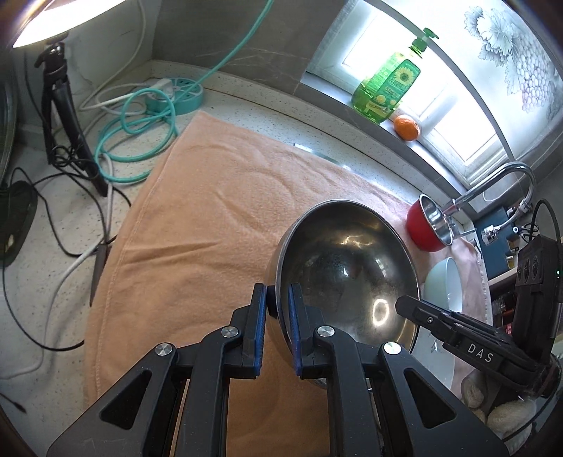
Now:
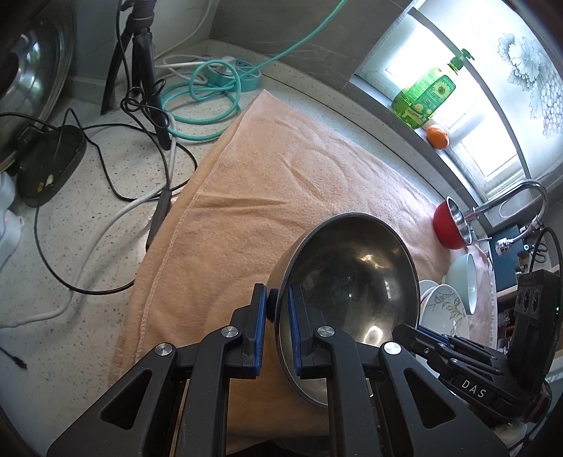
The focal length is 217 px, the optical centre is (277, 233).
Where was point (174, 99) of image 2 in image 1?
[110, 137]
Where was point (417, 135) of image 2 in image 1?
[383, 130]
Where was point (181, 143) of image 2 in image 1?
[118, 187]
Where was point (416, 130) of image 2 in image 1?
[381, 124]
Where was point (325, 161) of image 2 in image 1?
[267, 182]
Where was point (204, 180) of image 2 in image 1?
[131, 233]
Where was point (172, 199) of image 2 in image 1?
[112, 251]
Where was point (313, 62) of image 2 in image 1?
[259, 67]
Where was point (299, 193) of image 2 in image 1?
[234, 229]
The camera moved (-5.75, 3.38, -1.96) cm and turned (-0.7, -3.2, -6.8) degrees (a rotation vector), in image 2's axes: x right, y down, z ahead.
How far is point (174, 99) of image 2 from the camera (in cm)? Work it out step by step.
Match in image 1: (110, 137)
Lens distortion: too large to triangulate
Depth by eye ≈ 28.2 cm
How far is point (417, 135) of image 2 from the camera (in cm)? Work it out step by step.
Match in image 1: (383, 130)
Lens distortion: too large to triangulate
Depth by eye ≈ 43.7 cm
